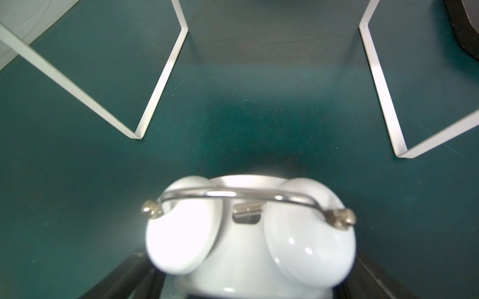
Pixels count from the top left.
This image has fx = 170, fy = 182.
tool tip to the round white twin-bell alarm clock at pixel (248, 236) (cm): 3.1
